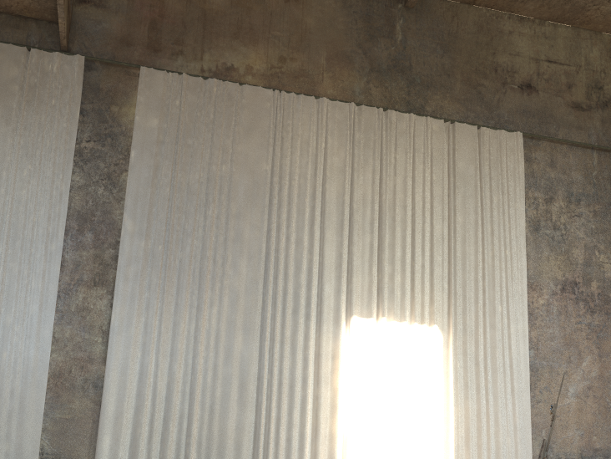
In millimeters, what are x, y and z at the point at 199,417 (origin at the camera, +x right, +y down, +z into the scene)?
(-1763, 3096, 11819)

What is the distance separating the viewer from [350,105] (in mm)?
14715

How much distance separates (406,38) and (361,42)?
38.5 inches

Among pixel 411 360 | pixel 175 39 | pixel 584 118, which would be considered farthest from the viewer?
pixel 584 118

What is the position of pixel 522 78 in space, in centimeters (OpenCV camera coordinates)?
(452, -309, 1629)

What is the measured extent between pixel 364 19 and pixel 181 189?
5.45 m

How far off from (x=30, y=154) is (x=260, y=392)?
5.63 m

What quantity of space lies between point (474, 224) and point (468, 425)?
391 cm

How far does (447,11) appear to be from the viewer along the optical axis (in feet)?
53.7

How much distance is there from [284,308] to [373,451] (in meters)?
2.95

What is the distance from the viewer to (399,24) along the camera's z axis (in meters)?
15.9

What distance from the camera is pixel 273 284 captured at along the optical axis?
42.7 feet

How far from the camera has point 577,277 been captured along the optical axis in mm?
14940

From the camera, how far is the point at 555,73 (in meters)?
16.6

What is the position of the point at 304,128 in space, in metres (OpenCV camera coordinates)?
(-0.03, -1.86, 14.26)

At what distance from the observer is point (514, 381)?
1356 cm

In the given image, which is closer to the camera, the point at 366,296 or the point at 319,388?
the point at 319,388

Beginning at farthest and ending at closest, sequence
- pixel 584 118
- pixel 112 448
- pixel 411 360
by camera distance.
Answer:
pixel 584 118 > pixel 411 360 > pixel 112 448

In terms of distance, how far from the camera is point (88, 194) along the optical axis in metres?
12.9

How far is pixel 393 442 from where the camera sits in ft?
41.1

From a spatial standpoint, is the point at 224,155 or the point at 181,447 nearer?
the point at 181,447

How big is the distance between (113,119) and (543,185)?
8.60 metres

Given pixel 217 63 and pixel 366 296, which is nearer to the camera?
pixel 366 296
